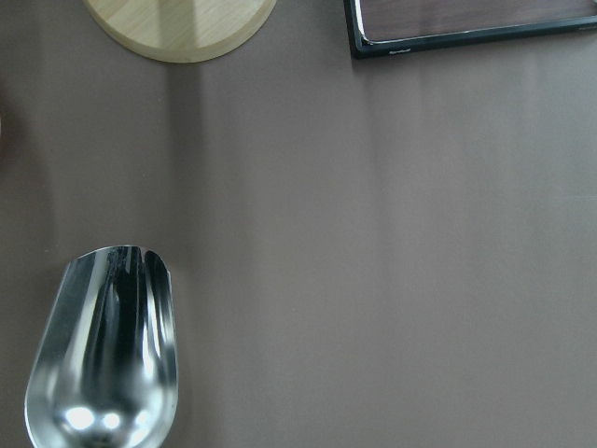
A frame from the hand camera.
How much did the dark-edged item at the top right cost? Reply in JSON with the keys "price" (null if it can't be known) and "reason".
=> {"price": null, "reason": "The photo does not show what it cost."}
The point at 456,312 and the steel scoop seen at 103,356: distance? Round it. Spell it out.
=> Twenty-five centimetres
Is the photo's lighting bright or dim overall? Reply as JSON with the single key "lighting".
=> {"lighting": "dim"}
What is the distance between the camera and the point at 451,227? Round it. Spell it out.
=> Thirty-three centimetres
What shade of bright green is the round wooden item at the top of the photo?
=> The round wooden item isn't green; it is a pale, light wood colour.
